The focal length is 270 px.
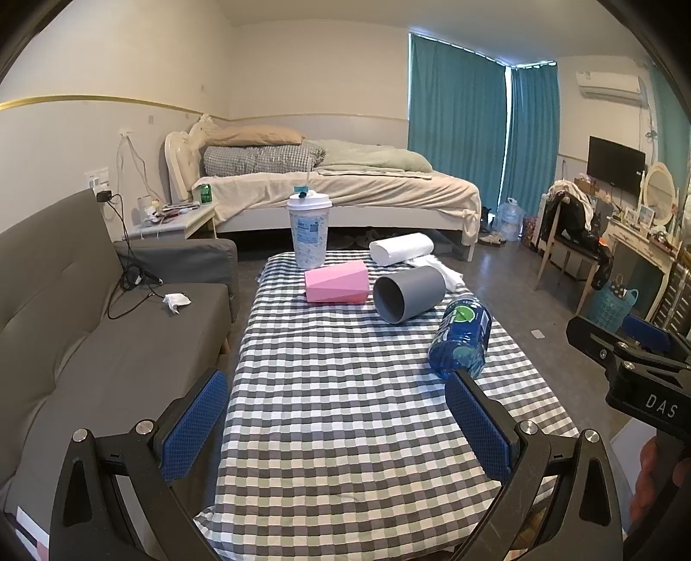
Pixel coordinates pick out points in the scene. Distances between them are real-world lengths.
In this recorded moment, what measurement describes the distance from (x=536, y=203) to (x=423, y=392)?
11.919ft

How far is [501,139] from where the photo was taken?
108.74 inches

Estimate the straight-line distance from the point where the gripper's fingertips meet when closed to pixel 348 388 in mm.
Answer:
166

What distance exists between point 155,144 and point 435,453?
6.062ft

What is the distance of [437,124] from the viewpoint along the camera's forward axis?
265.9cm

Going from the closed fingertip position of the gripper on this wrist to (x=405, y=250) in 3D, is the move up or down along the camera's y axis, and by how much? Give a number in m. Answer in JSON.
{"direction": "up", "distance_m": 0.130}

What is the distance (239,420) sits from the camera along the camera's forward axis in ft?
0.77

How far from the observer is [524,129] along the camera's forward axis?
93.71 inches

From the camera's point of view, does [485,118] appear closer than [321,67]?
No

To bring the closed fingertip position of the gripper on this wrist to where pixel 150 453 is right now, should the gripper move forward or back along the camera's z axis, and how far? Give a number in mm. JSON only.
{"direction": "back", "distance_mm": 80}

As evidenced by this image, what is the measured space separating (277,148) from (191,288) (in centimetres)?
123.3

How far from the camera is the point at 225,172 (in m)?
1.55

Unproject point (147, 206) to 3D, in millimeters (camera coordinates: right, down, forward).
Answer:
(-955, -448, 1035)

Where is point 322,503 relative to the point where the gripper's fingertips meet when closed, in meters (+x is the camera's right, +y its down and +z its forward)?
(-0.011, 0.136, 0.037)

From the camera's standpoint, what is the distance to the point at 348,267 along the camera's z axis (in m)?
0.41

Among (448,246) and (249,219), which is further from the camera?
(448,246)

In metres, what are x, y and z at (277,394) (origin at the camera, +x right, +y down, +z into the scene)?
(-0.064, 0.108, 0.270)

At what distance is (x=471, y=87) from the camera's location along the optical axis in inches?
93.50

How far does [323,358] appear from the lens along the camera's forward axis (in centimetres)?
32.2

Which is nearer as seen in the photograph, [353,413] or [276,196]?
[353,413]

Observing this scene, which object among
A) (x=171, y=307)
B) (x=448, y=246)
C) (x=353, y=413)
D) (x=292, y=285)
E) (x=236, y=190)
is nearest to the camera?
(x=353, y=413)

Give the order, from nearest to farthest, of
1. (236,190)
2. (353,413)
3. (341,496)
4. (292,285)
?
(341,496)
(353,413)
(292,285)
(236,190)

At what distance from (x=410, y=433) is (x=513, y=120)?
4.23 meters

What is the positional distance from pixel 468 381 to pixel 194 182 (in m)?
1.90

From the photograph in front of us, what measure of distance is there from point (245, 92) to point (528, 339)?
3455 millimetres

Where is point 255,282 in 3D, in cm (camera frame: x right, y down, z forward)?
(-45.6, -7.5, 144.3)

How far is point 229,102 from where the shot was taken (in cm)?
228.0
